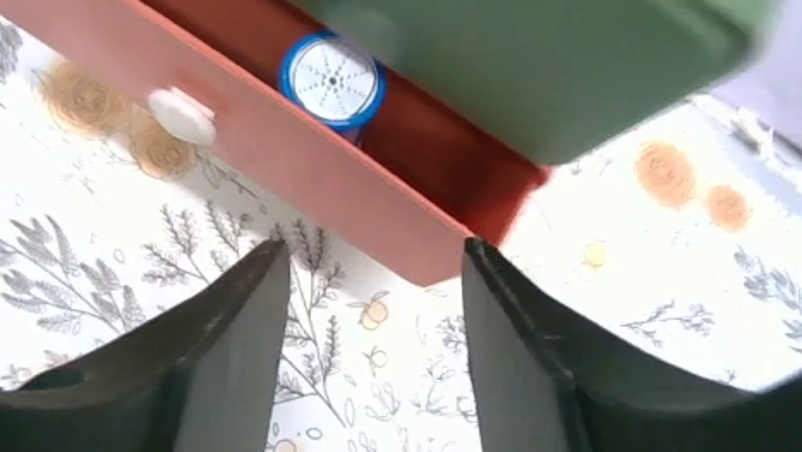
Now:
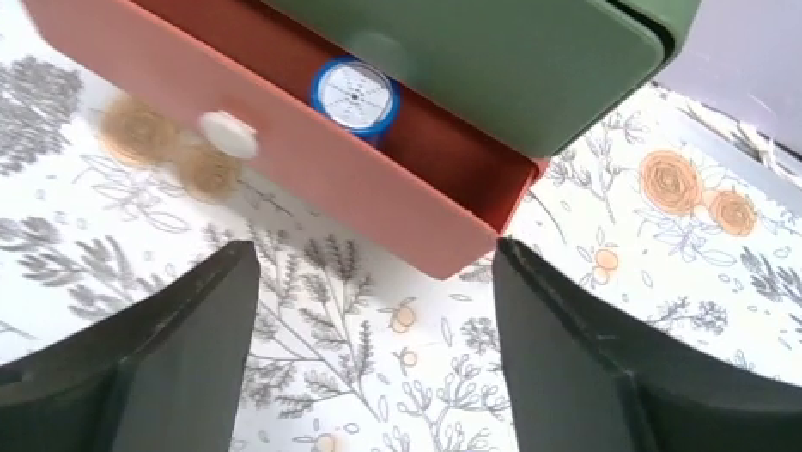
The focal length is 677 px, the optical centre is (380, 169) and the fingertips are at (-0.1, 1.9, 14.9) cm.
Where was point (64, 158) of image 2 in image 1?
out of view
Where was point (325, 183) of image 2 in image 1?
[294, 174]
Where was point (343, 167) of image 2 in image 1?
[316, 161]
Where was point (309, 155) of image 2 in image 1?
[277, 145]
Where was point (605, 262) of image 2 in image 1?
[593, 257]
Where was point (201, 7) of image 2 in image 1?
out of view
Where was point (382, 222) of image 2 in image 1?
[358, 222]
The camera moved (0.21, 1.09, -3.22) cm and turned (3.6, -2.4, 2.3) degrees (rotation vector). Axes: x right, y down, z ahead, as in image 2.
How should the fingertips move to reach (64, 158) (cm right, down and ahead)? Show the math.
In image 1: out of view, so can't triangulate
Estimated depth ≈ 32.8 cm
Right of the camera = (x - centre x) × depth / focal length = (64 - 380) × 32.8 / 677 = -15.3 cm
Down from the camera = (y - centre y) × depth / focal length = (158 - 169) × 32.8 / 677 = -0.5 cm
Offset = (right, down, depth) - fingertips = (-15.3, -0.5, 32.8) - (-0.1, 1.9, 14.9) = (-15.2, -2.4, 17.9) cm
Between the fingers? no
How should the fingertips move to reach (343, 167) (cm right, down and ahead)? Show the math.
In image 1: (316, 161)
Lens distortion: small
Without the rotation = (316, 161) rotated by (-3.6, 2.4, -2.3) degrees = (345, 206)
Parallax in y = 206 - 167 = 39 px
Pixels from centre = 206 - 169 = 37 px
Depth = (focal length × move down - pixels from centre × move ahead) / parallax = (677 × 1.09 - 37 × (-3.22)) / 39 = (737.93 - (-119.14)) / 39 = 857.07 / 39 = 22.0 cm
Right of the camera = (x - centre x) × depth / focal length = (343 - 380) × 22.0 / 677 = -1.2 cm
Down from the camera = (y - centre y) × depth / focal length = (167 - 169) × 22.0 / 677 = -0.1 cm
Offset = (right, down, depth) - fingertips = (-1.2, -0.1, 22.0) - (-0.1, 1.9, 14.9) = (-1.1, -2.0, 7.1) cm
Between the fingers? no
